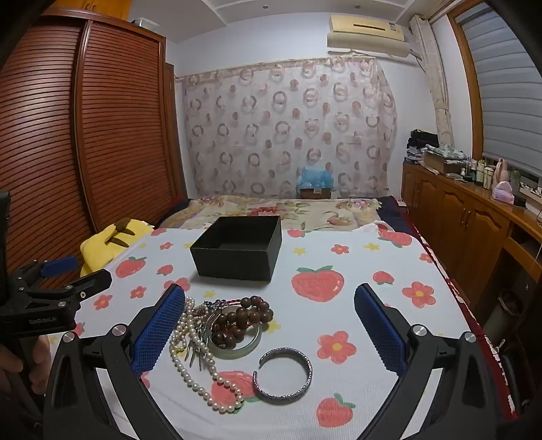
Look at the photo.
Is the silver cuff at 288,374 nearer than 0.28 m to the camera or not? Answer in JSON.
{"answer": true}
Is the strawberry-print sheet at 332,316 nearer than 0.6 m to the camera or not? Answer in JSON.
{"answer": true}
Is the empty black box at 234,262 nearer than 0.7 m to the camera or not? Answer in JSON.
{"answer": true}
